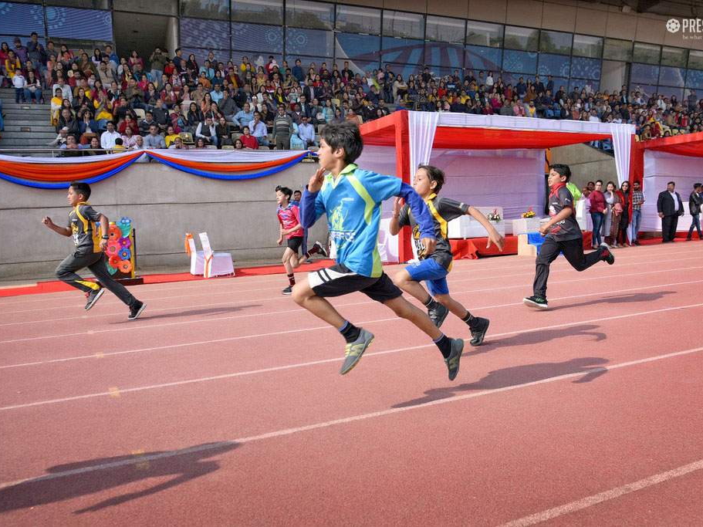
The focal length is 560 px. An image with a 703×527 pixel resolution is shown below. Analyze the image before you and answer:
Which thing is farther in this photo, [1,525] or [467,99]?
[467,99]

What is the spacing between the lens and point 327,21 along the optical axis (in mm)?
22321

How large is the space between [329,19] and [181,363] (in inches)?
793

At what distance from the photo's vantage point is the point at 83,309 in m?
8.92

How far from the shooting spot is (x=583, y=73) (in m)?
26.9

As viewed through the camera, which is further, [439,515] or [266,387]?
[266,387]

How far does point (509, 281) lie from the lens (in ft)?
32.7

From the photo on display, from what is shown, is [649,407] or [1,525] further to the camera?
[649,407]

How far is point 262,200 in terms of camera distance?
49.6 ft

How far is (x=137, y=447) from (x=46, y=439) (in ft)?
2.26

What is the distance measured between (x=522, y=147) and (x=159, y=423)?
16.7 metres

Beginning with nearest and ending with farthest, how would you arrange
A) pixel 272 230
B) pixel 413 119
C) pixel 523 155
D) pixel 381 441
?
pixel 381 441
pixel 413 119
pixel 272 230
pixel 523 155

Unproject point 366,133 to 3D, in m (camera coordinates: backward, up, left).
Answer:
(-14.34, 3.32, -0.40)

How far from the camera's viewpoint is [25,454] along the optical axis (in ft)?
10.9

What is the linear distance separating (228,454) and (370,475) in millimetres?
856

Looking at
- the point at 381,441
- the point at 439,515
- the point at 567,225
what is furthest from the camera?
the point at 567,225

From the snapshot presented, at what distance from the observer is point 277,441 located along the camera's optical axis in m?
3.32

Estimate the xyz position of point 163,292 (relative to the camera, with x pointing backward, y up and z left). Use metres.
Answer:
(-10.57, -0.55, 3.51)

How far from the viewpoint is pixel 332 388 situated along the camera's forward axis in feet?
14.0

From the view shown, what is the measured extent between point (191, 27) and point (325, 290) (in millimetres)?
20090

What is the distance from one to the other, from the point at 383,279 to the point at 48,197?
1210cm

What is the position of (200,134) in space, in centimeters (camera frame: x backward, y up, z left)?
(-1527, 349, 409)

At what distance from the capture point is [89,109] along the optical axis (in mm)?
14584
